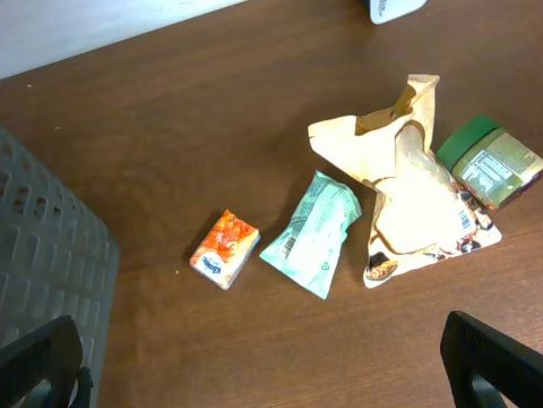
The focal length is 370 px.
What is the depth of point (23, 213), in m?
0.286
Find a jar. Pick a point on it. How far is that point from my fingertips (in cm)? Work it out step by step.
Where the fingertips would meet: pixel (259, 334), depth ≈ 9.5 cm
Jar: pixel (487, 159), depth ≈ 36.0 cm
Ahead = object depth - fingertip depth = 36.0 - 9.5 = 26.5 cm
Right of the fingertips ≈ 22.2 cm
Down from the fingertips ≈ -7.9 cm
Straight-line distance = √(ahead² + right² + down²) = √(26.5² + 22.2² + (-7.9)²) = 35.5 cm
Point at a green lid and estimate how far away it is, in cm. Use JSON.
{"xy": [480, 126], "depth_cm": 37.3}
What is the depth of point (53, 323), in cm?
8.6
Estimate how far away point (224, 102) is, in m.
0.531
